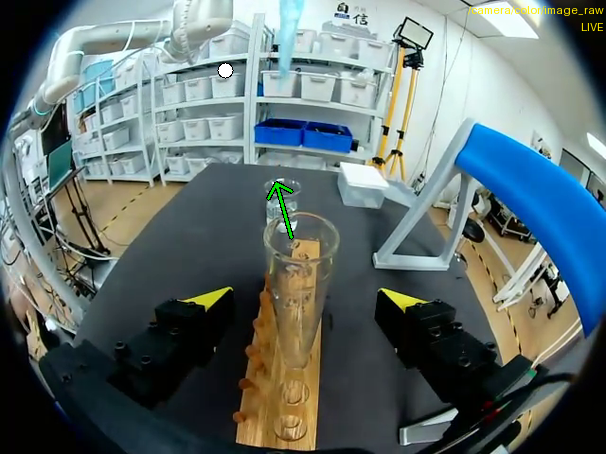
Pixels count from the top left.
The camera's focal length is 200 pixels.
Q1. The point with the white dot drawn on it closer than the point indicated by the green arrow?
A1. No

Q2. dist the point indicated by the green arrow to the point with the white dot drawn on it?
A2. Somewhere around 86.3in.

